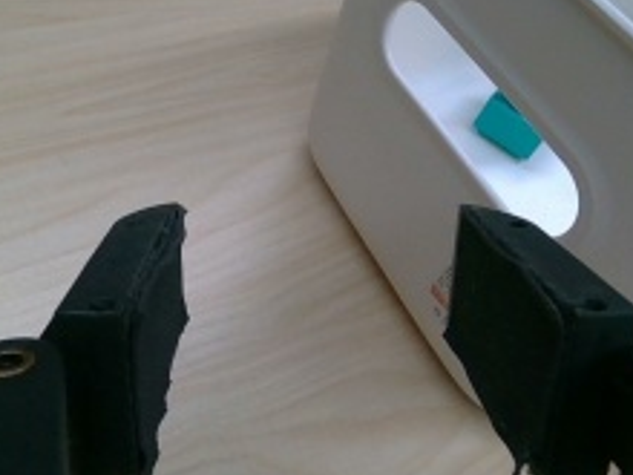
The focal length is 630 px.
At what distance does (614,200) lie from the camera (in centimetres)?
15.2

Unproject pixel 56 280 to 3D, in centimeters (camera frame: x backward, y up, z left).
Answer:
(-22.9, -1.6, 9.9)

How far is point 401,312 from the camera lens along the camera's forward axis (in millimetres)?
261

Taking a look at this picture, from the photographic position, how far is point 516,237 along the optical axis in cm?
9.3

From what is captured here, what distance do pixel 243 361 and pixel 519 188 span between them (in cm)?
16.4

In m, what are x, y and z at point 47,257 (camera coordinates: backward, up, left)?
(-0.233, -0.008, 0.104)

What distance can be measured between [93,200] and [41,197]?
0.021 m

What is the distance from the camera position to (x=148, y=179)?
264 mm

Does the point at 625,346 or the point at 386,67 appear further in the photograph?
the point at 386,67

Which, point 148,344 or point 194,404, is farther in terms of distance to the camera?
point 194,404

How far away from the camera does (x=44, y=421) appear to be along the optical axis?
0.197 ft

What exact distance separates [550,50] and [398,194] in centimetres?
8.5

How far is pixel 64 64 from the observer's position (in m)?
0.286

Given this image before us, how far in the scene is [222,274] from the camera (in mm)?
249

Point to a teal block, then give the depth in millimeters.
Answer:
[504, 128], 310 millimeters

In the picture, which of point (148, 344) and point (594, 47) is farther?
point (594, 47)

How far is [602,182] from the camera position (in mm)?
153

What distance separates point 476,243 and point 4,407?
6.8cm
